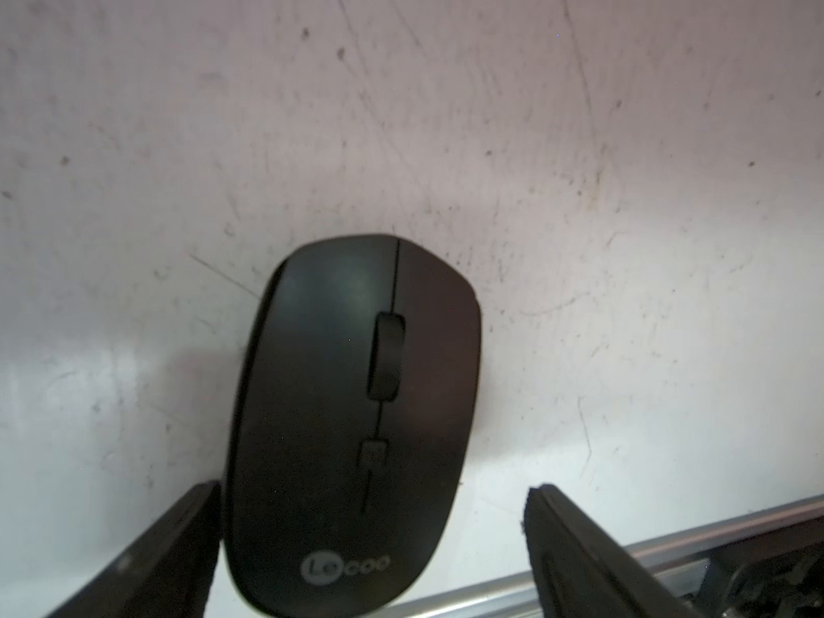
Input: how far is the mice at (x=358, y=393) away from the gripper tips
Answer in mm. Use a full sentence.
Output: Distance from the claw tips to the mice is estimated at 36 mm.
